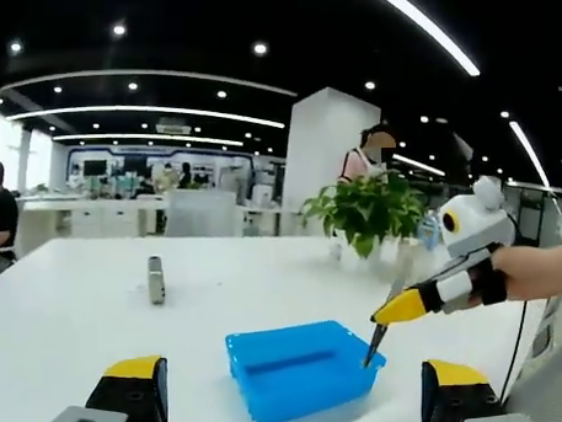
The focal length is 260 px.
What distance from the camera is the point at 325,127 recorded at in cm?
310.9

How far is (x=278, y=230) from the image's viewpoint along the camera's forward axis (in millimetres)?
3841

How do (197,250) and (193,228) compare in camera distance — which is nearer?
(197,250)

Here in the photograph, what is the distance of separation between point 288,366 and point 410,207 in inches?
23.89

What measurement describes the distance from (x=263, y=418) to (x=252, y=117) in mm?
5179

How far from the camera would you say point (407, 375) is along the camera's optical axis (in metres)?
0.279

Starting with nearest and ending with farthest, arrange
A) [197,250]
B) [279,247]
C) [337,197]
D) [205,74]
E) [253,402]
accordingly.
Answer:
[253,402] → [337,197] → [197,250] → [279,247] → [205,74]

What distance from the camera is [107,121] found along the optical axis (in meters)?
4.471

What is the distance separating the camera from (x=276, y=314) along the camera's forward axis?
1.548ft

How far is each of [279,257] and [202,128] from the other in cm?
471.2

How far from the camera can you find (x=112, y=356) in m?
0.267

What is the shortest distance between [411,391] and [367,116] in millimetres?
3554

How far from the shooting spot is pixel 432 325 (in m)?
0.429

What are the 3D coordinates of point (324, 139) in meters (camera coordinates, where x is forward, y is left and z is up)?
(3.122, -0.524, 0.893)

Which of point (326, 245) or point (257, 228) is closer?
point (326, 245)

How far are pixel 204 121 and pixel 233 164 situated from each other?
1095mm

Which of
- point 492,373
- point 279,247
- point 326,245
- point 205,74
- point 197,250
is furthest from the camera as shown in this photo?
point 205,74

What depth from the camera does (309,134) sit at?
343.2cm

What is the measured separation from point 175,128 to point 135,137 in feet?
2.976

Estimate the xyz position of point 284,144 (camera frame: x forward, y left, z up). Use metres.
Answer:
(5.135, -0.065, 1.341)

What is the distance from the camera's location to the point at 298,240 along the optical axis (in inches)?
48.15

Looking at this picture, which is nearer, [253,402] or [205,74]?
[253,402]

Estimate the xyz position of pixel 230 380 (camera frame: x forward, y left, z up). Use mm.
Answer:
(270, 67, -209)
